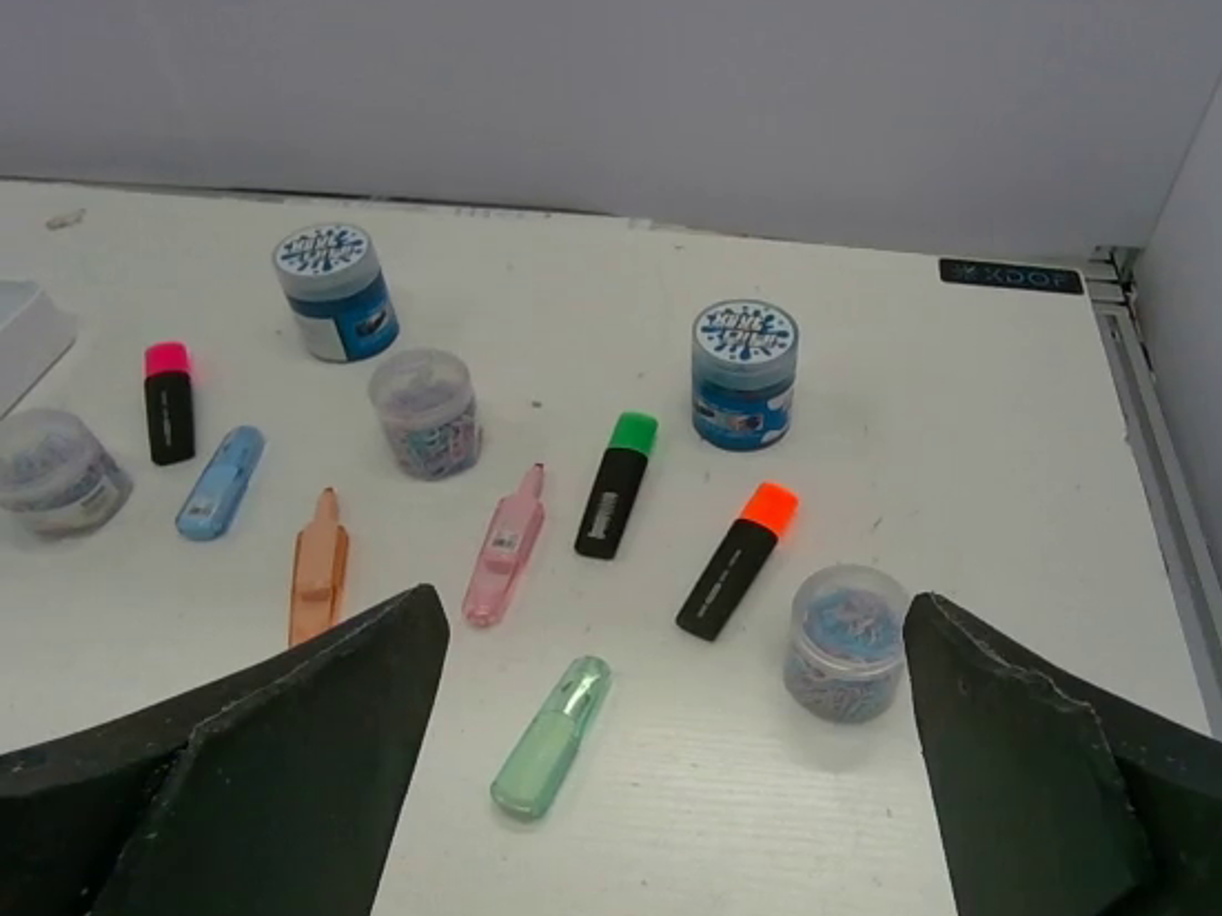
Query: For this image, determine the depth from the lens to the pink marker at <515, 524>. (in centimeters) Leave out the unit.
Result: 49.1
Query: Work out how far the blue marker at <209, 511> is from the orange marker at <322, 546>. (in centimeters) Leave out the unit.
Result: 7.5
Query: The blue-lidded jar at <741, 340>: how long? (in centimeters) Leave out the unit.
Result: 9.0
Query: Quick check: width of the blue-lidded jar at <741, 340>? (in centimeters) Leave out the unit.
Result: 6.1
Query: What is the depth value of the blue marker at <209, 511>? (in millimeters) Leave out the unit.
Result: 493
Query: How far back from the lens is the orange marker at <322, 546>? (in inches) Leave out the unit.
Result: 18.9
